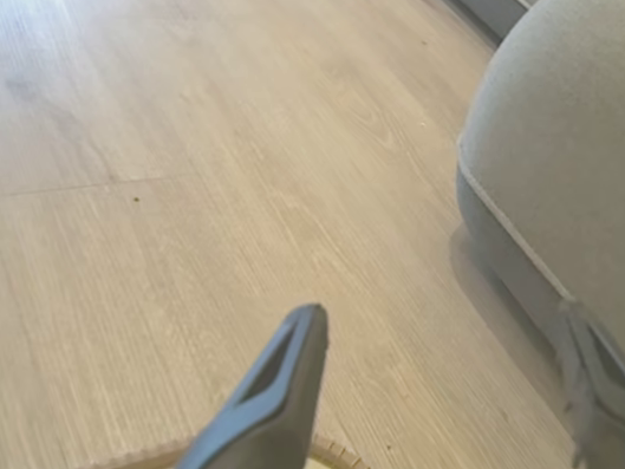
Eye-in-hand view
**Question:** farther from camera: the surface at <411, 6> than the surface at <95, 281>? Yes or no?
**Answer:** yes

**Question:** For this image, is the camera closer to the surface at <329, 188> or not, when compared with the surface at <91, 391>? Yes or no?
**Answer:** no

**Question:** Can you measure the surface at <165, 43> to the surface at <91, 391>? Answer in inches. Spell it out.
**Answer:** twenty inches

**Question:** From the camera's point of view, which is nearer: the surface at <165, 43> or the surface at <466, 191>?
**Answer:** the surface at <466, 191>

